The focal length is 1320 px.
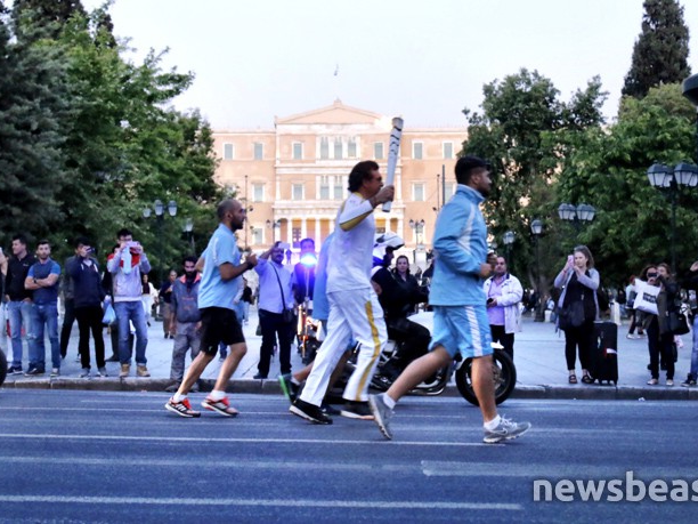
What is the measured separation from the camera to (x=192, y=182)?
6545cm

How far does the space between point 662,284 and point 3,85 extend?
19.9 m

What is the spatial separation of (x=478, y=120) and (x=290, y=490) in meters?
63.1

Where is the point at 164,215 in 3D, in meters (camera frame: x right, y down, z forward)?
(-7.37, -1.87, 52.79)

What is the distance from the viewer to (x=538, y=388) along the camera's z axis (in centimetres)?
1580

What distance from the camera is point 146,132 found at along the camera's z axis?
4960cm

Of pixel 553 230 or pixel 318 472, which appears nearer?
pixel 318 472

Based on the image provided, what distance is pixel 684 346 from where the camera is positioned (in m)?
27.6

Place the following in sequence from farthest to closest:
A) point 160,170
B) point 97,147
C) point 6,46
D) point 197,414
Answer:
point 160,170 > point 97,147 > point 6,46 > point 197,414

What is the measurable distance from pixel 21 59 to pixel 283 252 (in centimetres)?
1766

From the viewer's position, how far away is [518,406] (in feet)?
43.7

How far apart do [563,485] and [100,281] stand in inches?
429

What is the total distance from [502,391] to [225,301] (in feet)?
11.8

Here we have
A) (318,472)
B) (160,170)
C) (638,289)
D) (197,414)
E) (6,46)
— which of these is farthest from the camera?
(160,170)

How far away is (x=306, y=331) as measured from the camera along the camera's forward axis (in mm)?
21157

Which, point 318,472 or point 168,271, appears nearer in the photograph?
point 318,472

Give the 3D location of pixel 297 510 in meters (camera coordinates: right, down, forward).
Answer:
(-0.25, 1.18, 6.24)

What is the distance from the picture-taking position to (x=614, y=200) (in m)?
54.1

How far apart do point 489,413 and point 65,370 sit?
10.6 m

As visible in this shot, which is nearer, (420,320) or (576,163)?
(420,320)

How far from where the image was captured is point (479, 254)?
913 cm

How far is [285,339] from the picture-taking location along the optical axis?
1747cm

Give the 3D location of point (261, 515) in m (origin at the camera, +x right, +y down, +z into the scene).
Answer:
(-0.40, 1.17, 6.11)
